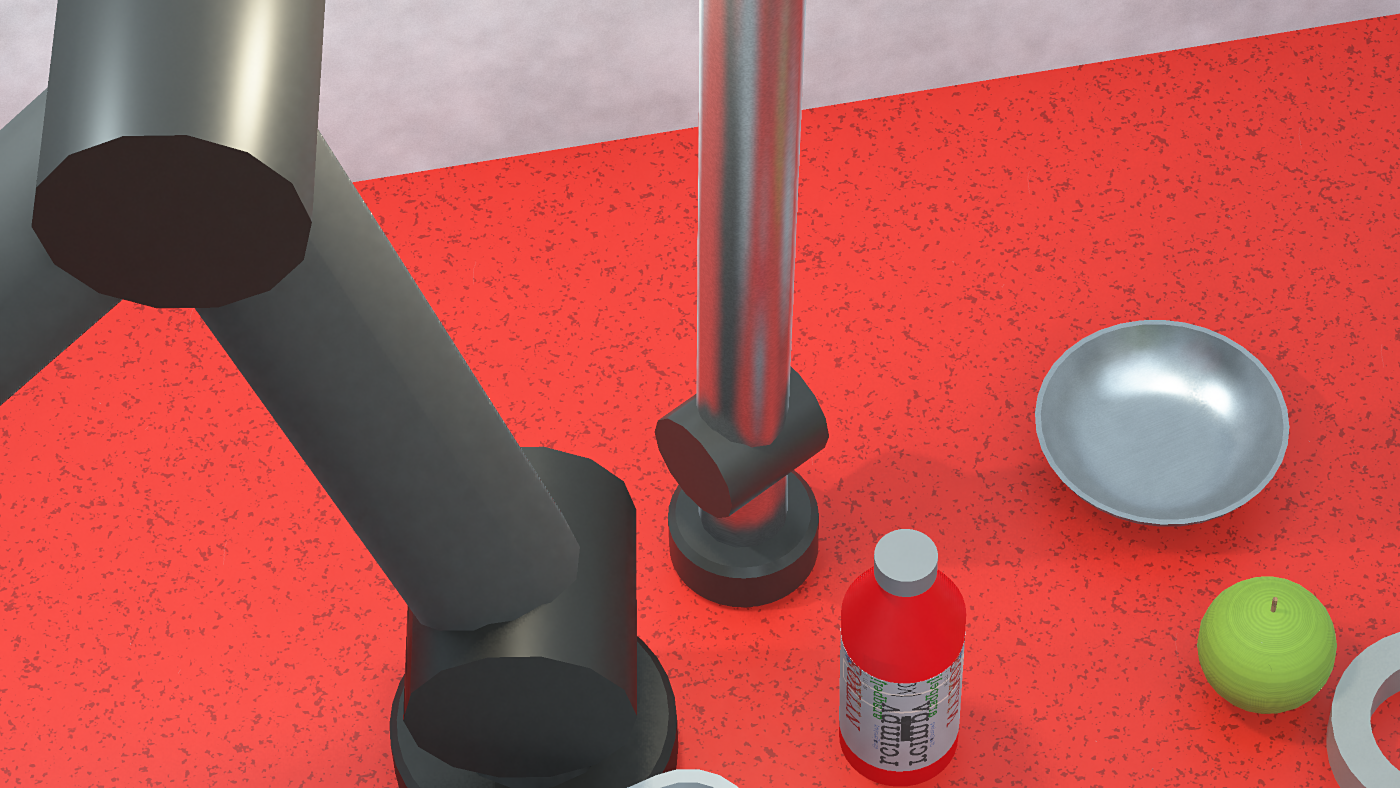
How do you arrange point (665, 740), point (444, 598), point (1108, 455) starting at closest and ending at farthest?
1. point (444, 598)
2. point (665, 740)
3. point (1108, 455)

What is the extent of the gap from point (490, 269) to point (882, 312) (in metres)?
0.218

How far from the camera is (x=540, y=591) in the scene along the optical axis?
1.765m

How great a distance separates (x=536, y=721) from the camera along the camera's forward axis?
1799 millimetres

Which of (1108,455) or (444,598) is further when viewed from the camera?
(1108,455)

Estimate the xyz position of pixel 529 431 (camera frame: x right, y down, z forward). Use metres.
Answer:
(-0.091, 0.020, 2.055)

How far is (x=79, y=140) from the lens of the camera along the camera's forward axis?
4.810ft

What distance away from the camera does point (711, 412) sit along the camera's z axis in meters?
1.879

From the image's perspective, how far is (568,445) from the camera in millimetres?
2049

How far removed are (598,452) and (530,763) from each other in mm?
262

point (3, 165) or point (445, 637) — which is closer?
point (3, 165)

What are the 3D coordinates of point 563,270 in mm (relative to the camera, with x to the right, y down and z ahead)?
(-75, -68, 2120)

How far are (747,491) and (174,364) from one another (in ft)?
1.201

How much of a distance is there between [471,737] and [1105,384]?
0.438 meters

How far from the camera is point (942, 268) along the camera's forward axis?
2115mm

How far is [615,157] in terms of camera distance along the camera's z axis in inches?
85.32

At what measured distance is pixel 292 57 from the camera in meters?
1.514

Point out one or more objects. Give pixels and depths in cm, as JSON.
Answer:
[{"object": "bowl", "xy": [1162, 422], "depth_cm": 204.5}]
